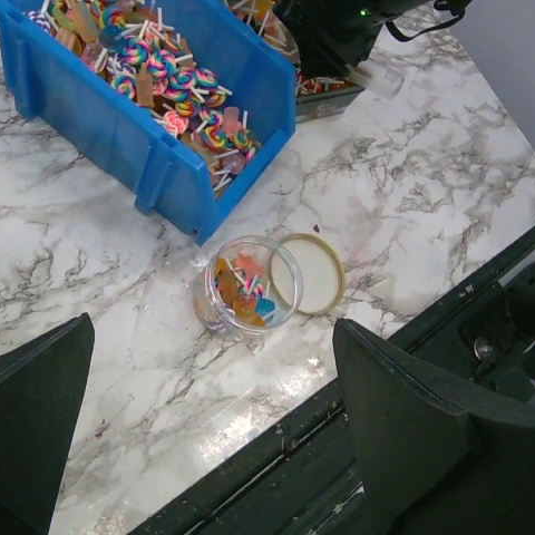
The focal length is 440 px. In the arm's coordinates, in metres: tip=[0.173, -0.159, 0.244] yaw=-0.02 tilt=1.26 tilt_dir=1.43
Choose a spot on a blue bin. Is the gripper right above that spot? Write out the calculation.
Blue bin: at (54, 88)
Where the gripper would land: (125, 393)
Error right in the image: about -0.084 m
Error up in the image: about 0.225 m
Image right, in the arm's axes = (cos(yaw), sin(yaw)) = (cos(-0.02), sin(-0.02)) = (1.000, -0.020)
Image up, in the arm's axes = (-sin(yaw), cos(yaw)) = (0.020, 1.000)
Move = error right * image right + error up * image up = -0.084 * (1.000, -0.020) + 0.225 * (0.020, 1.000) = (-0.080, 0.227) m
Goal = tip + move = (0.173, -0.159) + (-0.080, 0.227) = (0.093, 0.068) m
Distance to move = sqrt((-0.080)^2 + 0.227^2) = 0.241 m
Lined up (within 0.02 m)? 0.241 >= 0.02, so no
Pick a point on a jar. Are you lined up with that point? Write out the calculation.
Jar: at (269, 255)
Where the gripper would land: (125, 393)
Error right in the image: about 0.131 m
Error up in the image: about 0.139 m
Image right, in the arm's axes = (cos(yaw), sin(yaw)) = (cos(-0.02), sin(-0.02)) = (1.000, -0.020)
Image up, in the arm's axes = (-sin(yaw), cos(yaw)) = (0.020, 1.000)
Move = error right * image right + error up * image up = 0.131 * (1.000, -0.020) + 0.139 * (0.020, 1.000) = (0.134, 0.136) m
Goal = tip + move = (0.173, -0.159) + (0.134, 0.136) = (0.307, -0.023) m
Distance to move = sqrt(0.134^2 + 0.136^2) = 0.191 m
Lined up (within 0.02 m)? 0.191 >= 0.02, so no
